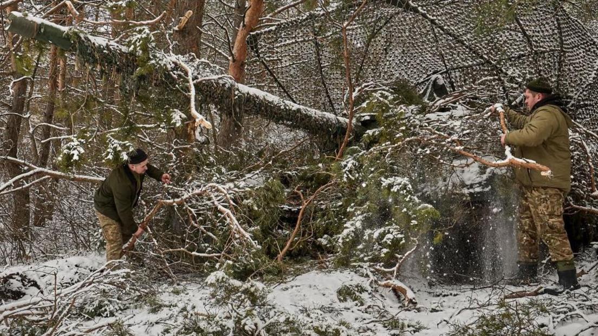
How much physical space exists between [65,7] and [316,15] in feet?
16.4

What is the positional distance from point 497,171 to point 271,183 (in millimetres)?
2531

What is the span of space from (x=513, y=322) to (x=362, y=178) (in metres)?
3.81

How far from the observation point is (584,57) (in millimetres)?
13195

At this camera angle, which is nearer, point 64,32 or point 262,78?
point 64,32

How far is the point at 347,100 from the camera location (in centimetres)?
1466

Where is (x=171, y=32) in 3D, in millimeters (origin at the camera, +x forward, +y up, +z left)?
(13812, 1676, 1572)

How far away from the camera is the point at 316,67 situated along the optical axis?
15.1 meters

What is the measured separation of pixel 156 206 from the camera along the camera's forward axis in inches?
452

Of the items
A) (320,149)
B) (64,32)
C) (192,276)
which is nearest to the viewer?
(64,32)

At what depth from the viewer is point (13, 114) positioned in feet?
57.7

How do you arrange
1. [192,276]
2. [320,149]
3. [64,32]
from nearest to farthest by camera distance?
[64,32] → [192,276] → [320,149]

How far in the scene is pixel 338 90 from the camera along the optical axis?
1512 centimetres

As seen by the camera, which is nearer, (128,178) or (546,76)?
(128,178)

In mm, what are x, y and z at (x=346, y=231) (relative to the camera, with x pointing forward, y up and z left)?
(11102, -628, -475)

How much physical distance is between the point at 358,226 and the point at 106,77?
3.02 meters

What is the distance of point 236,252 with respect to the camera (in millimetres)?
10820

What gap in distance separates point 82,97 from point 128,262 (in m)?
3.18

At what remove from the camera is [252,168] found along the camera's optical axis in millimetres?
14156

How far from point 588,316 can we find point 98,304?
4252mm

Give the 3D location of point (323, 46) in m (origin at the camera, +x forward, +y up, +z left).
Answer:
(14.91, 1.62, -0.33)

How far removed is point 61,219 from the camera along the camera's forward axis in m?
15.8
